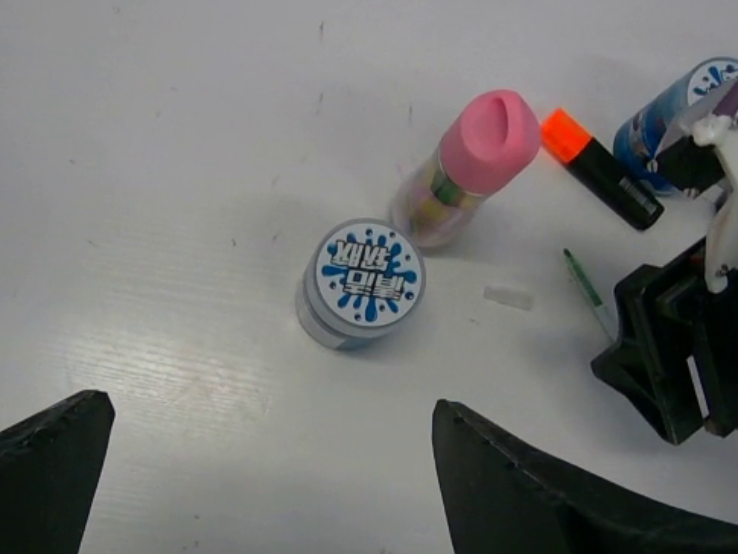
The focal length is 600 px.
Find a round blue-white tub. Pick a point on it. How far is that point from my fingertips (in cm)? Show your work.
Where the fingertips would meet: pixel (267, 408), depth ≈ 14.9 cm
Round blue-white tub: pixel (364, 279), depth ≈ 32.2 cm
Ahead = object depth - fingertip depth = 32.2 - 14.9 = 17.3 cm
Right of the fingertips ≈ 4.5 cm
Down from the fingertips ≈ -5.0 cm
Distance = √(ahead² + right² + down²) = √(17.3² + 4.5² + (-5.0)²) = 18.6 cm
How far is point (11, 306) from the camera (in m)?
0.36
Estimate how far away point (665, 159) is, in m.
0.26
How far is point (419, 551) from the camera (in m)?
0.37
